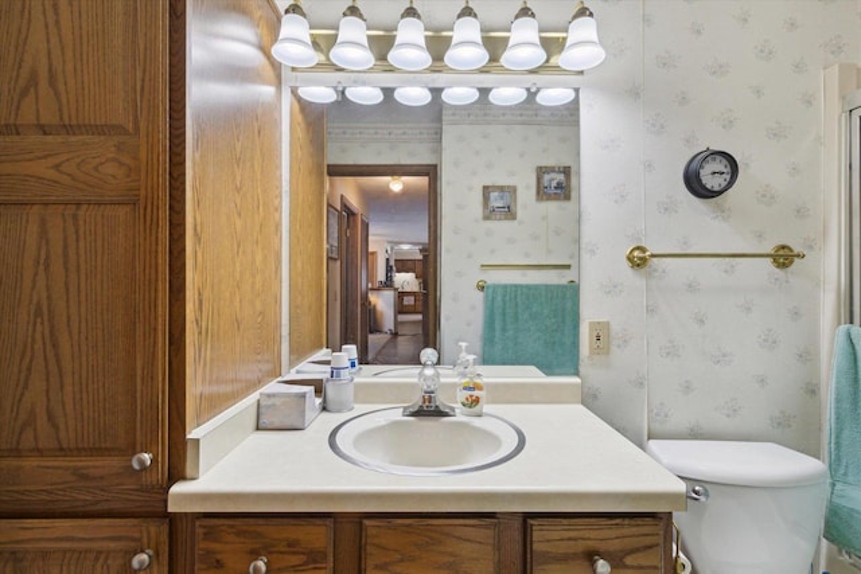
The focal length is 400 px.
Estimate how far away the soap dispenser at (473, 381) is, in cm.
115.4
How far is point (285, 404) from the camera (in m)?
1.059
